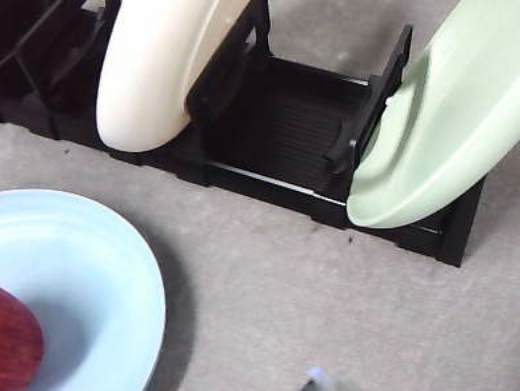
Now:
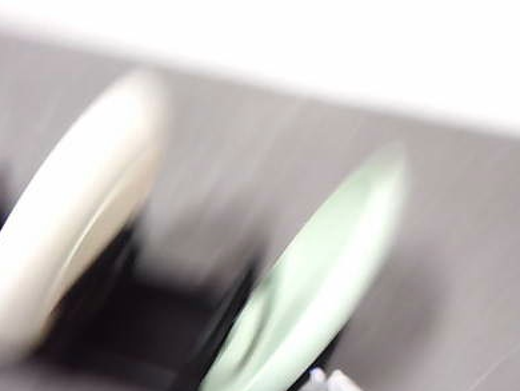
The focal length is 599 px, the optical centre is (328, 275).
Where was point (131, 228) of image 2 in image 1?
[257, 5]
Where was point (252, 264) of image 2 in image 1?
[406, 40]
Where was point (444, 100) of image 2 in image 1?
out of view
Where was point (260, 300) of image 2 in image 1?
[409, 92]
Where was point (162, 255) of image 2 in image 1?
[292, 38]
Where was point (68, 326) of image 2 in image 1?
[202, 121]
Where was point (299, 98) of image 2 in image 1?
out of view
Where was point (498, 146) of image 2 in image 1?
out of view
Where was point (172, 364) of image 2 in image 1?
[312, 167]
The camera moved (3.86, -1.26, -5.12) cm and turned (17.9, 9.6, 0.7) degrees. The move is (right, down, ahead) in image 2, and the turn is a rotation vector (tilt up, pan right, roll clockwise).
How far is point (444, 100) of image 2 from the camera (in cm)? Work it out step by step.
In image 1: out of view, so can't triangulate
Depth by eye ≈ 77.5 cm
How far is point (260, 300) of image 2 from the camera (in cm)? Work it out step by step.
In image 1: (409, 92)
Lens distortion: small
Without the rotation = (409, 92) rotated by (-17.9, -9.6, -0.7) degrees = (305, 285)
Disparity in x = 305 − 260 = 45 px
Pixels from centre = 305 − 328 = -23 px
Depth = (focal length × move right − pixels from centre × move ahead) / disparity = (599 × 3.86 − (-23) × (-5.12)) / 45 = (2312.14 − 117.76) / 45 = 2194.38 / 45 = 48.8 cm
